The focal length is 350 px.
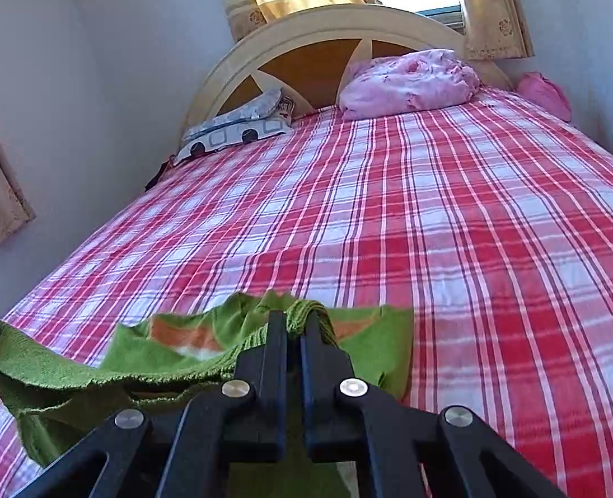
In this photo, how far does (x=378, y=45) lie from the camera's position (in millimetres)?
1432

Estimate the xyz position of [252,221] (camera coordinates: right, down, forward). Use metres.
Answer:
(-0.114, -0.057, 0.720)

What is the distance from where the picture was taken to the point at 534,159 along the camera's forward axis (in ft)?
1.925

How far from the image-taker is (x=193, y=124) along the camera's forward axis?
1.860 meters

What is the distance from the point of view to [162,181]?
4.608ft

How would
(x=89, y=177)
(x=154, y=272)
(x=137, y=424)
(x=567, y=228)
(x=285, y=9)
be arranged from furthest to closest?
(x=89, y=177), (x=285, y=9), (x=154, y=272), (x=567, y=228), (x=137, y=424)

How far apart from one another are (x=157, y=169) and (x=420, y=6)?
1905 millimetres

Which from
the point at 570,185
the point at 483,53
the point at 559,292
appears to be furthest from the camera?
the point at 483,53

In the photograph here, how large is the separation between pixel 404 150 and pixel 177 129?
160.7cm

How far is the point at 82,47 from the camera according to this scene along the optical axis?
1.654m

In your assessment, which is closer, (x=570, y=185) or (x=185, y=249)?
(x=570, y=185)

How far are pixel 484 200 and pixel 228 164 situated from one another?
0.959 metres

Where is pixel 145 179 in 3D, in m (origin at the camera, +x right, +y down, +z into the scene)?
(-1.111, -0.475, 2.169)

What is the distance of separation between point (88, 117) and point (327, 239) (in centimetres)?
204.1

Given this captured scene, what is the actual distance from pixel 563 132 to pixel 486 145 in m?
0.253

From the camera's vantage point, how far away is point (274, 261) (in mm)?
556

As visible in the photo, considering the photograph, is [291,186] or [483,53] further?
[483,53]

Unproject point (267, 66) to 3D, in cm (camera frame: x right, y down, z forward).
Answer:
(-19.6, -94.9, 160.7)

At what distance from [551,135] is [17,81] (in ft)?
7.743

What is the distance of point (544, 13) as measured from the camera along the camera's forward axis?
1.138 metres

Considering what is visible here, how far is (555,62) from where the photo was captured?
126.9 cm

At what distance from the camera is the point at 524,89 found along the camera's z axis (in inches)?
48.44

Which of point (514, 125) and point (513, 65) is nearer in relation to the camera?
point (514, 125)
